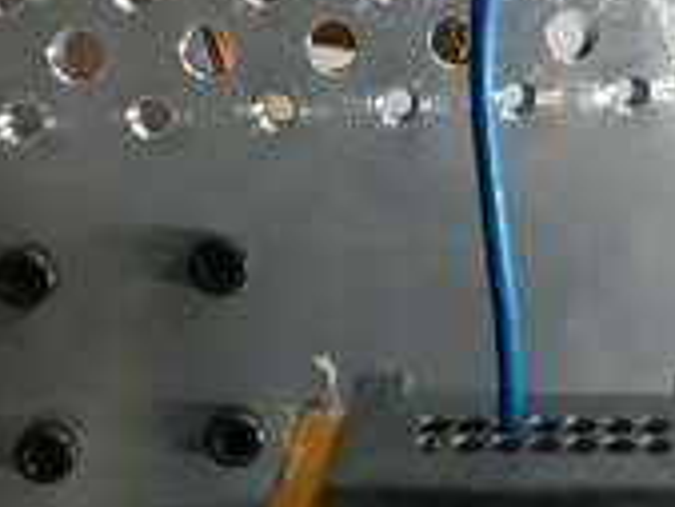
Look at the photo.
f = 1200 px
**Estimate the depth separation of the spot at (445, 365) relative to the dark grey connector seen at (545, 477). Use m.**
0.103 meters.

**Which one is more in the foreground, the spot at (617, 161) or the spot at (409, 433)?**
The spot at (409, 433).

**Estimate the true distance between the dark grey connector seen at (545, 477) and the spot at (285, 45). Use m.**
0.110 meters.

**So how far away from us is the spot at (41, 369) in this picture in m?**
0.211 meters.

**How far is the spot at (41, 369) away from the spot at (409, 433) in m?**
0.108 meters.

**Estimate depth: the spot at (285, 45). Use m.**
0.201 meters.

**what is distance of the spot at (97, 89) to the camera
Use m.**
0.202 meters.

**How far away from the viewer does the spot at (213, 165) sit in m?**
0.204 meters.

